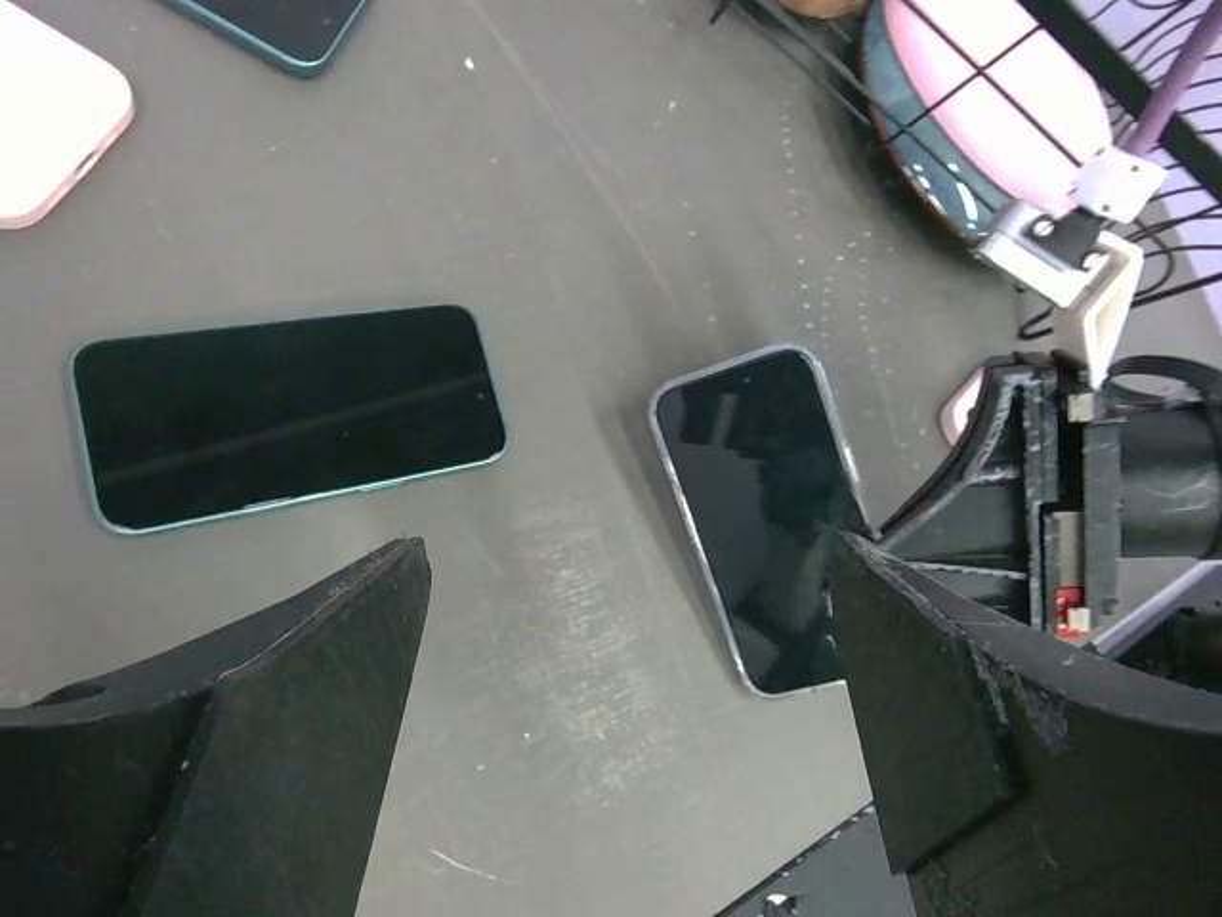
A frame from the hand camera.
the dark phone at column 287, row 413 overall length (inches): 5.7
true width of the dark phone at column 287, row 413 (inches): 2.7
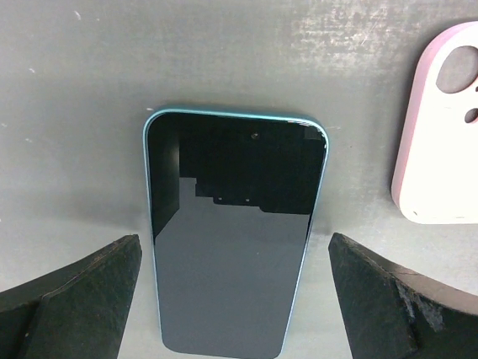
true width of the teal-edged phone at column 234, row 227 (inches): 2.8
